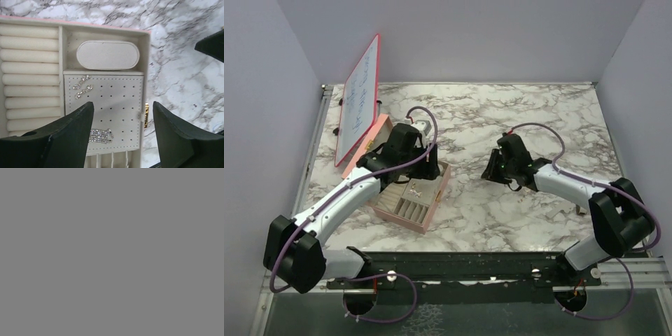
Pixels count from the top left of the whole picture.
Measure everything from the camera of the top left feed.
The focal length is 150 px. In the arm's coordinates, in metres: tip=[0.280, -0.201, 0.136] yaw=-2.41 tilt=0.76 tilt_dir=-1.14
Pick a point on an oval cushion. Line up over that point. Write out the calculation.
Oval cushion: pixel (108, 54)
Where the gripper would land: (114, 95)
Offset right in the image ≈ -0.008 m
Offset up in the image ≈ 0.050 m
Image right, in the arm's axes = (cos(yaw), sin(yaw)) = (cos(-2.41), sin(-2.41)) = (-0.744, -0.668)
Image up, in the arm's axes = (-sin(yaw), cos(yaw)) = (0.668, -0.744)
Move = offset right · image right + offset up · image up = -0.008 · (-0.744, -0.668) + 0.050 · (0.668, -0.744) = (0.039, -0.032) m
Goal = tip + move = (0.280, -0.201) + (0.039, -0.032) = (0.319, -0.233) m
Distance to move = √(0.039² + (-0.032)²) = 0.050 m
Already lined up (within 0.02 m)? 0.050 ≥ 0.02, so no
